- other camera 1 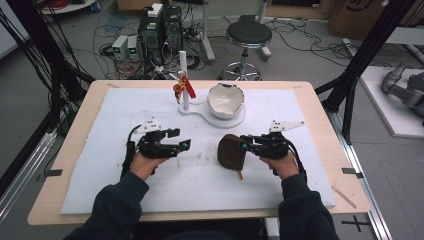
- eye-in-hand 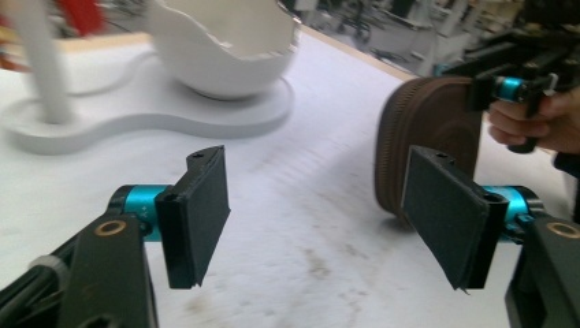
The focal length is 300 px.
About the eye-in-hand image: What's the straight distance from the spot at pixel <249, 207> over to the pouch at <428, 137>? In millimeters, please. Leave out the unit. 134
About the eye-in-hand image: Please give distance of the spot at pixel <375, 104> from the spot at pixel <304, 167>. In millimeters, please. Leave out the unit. 194
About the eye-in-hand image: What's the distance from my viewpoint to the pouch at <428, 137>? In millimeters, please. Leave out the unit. 205
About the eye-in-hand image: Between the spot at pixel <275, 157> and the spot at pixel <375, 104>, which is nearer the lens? spot at pixel <275, 157>
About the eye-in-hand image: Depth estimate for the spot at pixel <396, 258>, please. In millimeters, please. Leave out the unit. 211
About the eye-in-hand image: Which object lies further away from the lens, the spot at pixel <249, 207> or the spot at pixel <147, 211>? spot at pixel <249, 207>
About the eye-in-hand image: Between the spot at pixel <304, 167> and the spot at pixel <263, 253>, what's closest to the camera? spot at pixel <263, 253>
